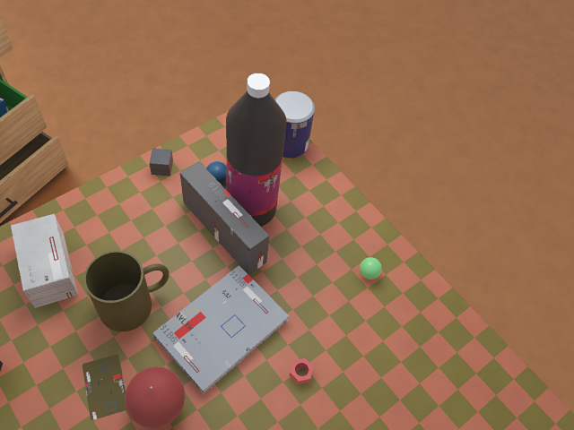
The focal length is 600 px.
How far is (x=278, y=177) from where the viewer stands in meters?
0.959

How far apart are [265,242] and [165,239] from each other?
0.189m

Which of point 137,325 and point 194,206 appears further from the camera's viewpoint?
point 194,206

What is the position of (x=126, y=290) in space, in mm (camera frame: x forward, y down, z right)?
(958, 121, -256)

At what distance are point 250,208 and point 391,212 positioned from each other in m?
1.084

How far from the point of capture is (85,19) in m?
2.367

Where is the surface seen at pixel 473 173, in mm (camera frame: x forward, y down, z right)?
(2110, -147, 658)

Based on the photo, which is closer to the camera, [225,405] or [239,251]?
[225,405]

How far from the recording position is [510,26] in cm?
254.7

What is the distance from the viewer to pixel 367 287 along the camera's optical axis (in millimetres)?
1000

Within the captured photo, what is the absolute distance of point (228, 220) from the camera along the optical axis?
940mm

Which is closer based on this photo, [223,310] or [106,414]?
[106,414]

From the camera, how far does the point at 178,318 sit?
0.925 m

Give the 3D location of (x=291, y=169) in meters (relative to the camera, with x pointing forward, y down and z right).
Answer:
(1.116, -0.084, 0.009)

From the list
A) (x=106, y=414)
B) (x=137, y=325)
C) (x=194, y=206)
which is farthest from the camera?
(x=194, y=206)

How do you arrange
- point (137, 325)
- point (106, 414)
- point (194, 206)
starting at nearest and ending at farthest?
point (106, 414) < point (137, 325) < point (194, 206)

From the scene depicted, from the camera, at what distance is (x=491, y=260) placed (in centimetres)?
192.6

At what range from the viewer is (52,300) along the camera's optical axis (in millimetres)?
935

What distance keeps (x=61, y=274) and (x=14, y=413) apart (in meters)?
0.204

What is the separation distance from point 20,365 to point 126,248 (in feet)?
0.784

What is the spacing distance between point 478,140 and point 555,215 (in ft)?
1.249

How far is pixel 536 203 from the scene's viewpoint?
206.0 cm

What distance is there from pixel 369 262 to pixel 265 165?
0.803ft
